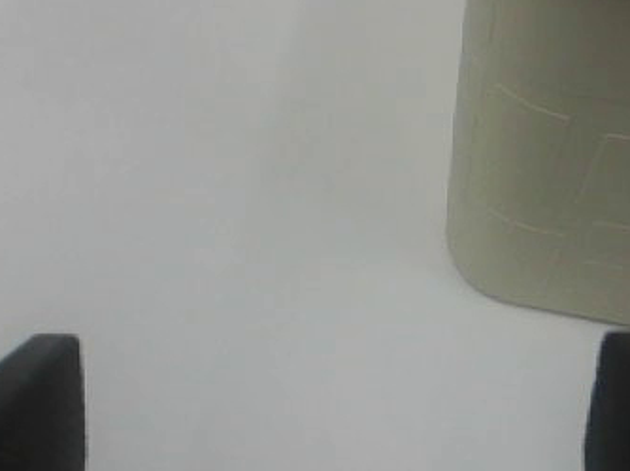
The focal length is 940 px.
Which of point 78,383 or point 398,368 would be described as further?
point 398,368

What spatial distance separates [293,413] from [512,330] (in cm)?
9.8

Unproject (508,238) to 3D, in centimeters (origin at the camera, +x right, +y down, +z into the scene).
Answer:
(7.4, 0.1, 35.9)

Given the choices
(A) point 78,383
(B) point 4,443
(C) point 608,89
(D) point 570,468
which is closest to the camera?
(B) point 4,443

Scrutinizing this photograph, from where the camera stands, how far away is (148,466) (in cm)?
36.6

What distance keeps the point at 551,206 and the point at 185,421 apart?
16.3 cm

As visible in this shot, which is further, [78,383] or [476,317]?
[476,317]

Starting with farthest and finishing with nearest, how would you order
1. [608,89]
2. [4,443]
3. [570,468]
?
[570,468] → [608,89] → [4,443]

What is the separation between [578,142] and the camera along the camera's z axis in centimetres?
29.7

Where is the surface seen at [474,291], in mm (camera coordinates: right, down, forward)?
(69, 24, 410)

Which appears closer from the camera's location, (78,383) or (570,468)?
(78,383)

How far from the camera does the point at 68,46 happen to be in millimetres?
485

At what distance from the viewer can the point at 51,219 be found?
42.6 cm

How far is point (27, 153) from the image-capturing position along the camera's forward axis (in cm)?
44.6

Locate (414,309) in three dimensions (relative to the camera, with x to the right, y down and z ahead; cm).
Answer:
(4.2, 3.1, 40.4)

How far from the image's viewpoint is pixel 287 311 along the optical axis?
402mm

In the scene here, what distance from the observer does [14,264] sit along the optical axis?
1.354 ft

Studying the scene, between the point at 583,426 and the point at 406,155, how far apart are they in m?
0.148

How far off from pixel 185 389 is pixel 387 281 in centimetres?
9.6

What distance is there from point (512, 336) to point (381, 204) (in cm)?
8.4

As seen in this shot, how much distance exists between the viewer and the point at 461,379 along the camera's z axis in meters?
0.387

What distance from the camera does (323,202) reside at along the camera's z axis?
43.4 cm
